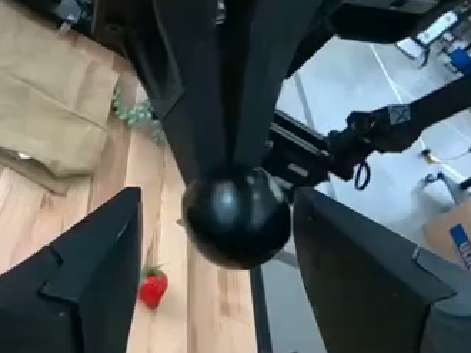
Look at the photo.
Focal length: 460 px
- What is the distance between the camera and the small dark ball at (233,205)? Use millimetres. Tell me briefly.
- The small dark ball at (233,205) appears at a camera distance of 101 millimeters.
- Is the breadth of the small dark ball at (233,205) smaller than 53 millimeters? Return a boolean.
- true
